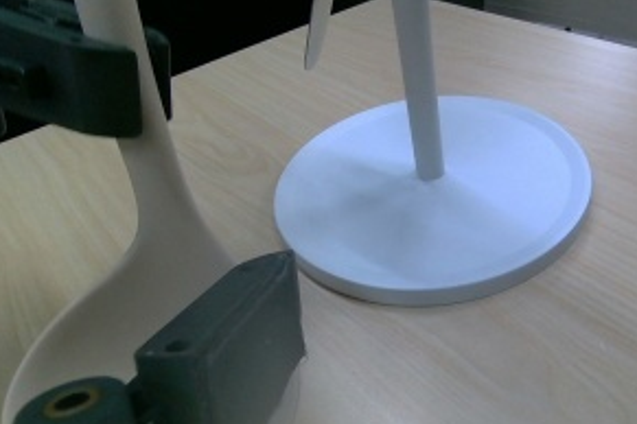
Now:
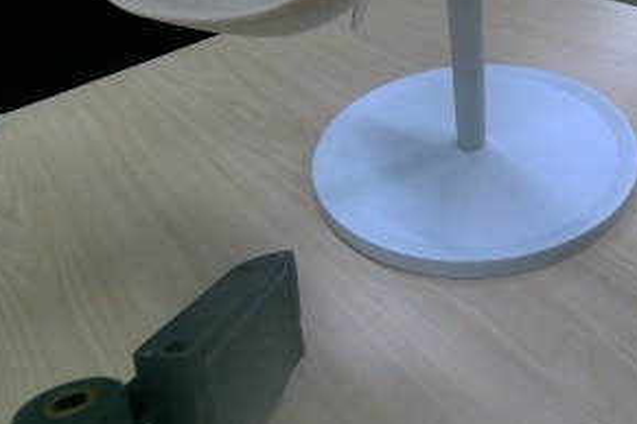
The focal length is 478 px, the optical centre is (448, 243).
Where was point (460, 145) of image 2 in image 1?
[419, 174]
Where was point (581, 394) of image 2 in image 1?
[538, 415]
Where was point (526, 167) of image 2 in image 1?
[483, 194]
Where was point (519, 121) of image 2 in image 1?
[477, 150]
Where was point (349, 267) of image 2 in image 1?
[311, 300]
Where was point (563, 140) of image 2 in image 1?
[519, 167]
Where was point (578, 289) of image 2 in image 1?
[535, 311]
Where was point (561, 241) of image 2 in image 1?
[517, 265]
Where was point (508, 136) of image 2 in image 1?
[466, 165]
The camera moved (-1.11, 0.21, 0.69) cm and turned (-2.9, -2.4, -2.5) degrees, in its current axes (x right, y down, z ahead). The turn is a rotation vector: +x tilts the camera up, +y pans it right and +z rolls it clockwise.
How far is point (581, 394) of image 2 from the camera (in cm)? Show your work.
In image 1: (538, 415)
Lens distortion: small
Corrected for the turn = (538, 415) rotated by (2.9, 2.4, 2.5) degrees = (550, 394)
Parallax in x = 550 − 581 = -31 px
Pixels from centre = 550 − 448 = 102 px
Depth = (focal length × move right − pixels from centre × move ahead) ÷ parallax = (478 × (-1.11) − 102 × 0.69) ÷ (-31) = (-530.58 − 70.38) ÷ (-31) = -600.96 ÷ (-31) = 19.4 cm
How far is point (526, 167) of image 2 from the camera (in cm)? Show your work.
In image 1: (483, 194)
Lens distortion: small
Corrected for the turn = (483, 194) rotated by (2.9, 2.4, 2.5) degrees = (506, 171)
Parallax in x = 506 − 526 = -20 px
Pixels from centre = 506 − 448 = 58 px
Depth = (focal length × move right − pixels from centre × move ahead) ÷ parallax = (478 × (-1.11) − 58 × 0.69) ÷ (-20) = (-530.58 − 40.02) ÷ (-20) = -570.6 ÷ (-20) = 28.5 cm
